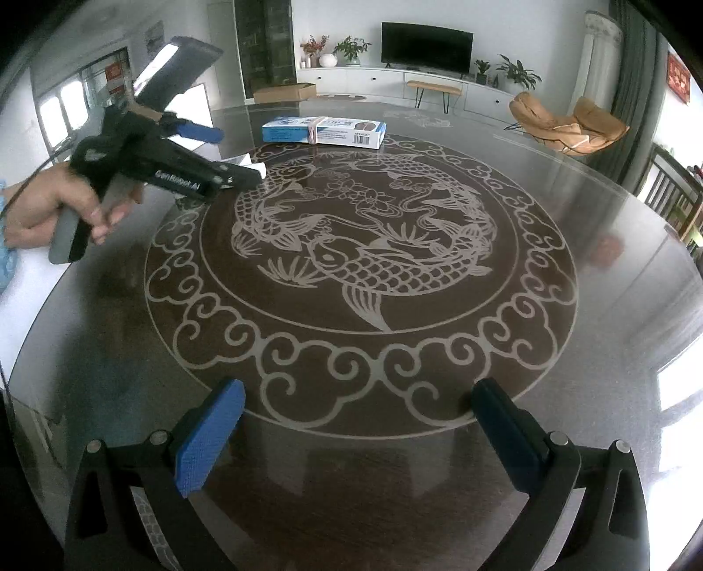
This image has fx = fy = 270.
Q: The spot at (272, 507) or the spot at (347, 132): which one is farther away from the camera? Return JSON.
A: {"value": "spot at (347, 132)"}
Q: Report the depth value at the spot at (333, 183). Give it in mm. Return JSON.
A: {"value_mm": 225}
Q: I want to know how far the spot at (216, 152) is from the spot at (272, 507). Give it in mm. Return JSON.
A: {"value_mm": 401}
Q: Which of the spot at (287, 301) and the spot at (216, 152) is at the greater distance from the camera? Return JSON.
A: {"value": "spot at (216, 152)"}
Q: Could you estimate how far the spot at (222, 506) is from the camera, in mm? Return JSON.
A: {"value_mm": 85}
